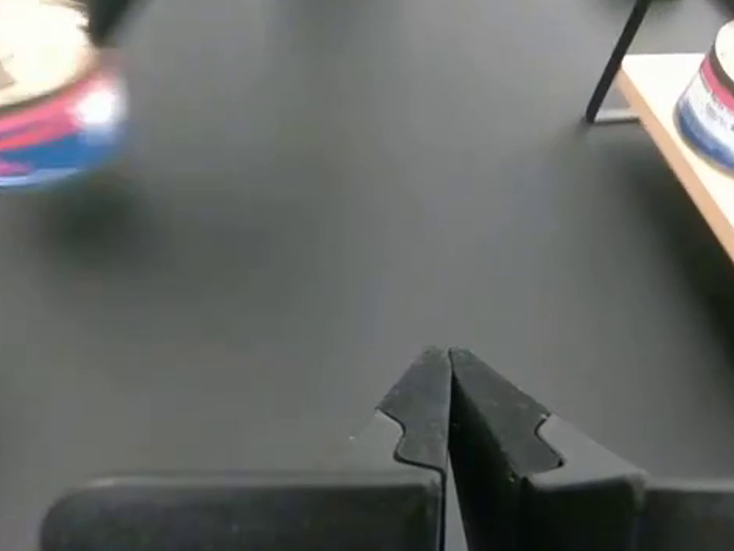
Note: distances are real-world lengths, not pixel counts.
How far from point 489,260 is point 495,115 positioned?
12.1cm

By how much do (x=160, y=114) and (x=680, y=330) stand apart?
32.0cm

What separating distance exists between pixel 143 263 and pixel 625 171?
29.4 centimetres

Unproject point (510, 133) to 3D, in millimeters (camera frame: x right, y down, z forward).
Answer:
(96, -95, 329)

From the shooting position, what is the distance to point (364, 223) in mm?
276

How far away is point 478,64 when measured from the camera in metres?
0.365

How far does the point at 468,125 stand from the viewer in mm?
328

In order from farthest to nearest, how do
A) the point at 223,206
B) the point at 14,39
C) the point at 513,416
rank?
1. the point at 223,206
2. the point at 14,39
3. the point at 513,416

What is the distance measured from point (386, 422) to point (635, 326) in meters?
0.233

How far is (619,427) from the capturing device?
225 millimetres

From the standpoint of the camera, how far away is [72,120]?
0.204m

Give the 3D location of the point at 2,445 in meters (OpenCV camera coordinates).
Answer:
(-0.140, 0.066, 0.201)

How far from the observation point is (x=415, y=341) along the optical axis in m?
0.240

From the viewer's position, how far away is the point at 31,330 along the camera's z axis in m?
0.227

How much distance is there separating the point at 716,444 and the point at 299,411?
0.196 meters

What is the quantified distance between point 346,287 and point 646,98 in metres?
0.211

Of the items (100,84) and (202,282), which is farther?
(202,282)

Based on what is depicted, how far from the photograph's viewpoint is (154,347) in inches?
8.96

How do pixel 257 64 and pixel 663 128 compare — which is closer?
pixel 663 128

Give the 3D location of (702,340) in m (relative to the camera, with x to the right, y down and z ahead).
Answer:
(0.180, 0.035, 0.255)

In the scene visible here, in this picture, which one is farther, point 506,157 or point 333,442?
point 506,157

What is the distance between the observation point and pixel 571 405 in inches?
9.03

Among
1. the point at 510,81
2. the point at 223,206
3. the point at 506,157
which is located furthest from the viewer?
the point at 510,81
